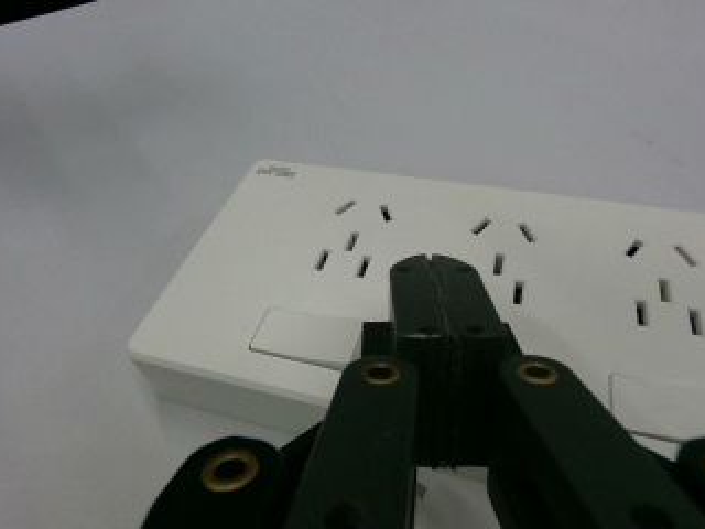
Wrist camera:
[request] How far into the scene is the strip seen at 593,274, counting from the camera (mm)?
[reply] 127 millimeters.
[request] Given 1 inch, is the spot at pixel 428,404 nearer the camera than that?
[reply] No.
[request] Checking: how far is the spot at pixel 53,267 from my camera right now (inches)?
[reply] 7.4 inches or so.
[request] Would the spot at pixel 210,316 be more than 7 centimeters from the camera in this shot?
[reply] Yes.
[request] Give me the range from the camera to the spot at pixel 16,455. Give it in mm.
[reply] Looks like 140 millimeters.
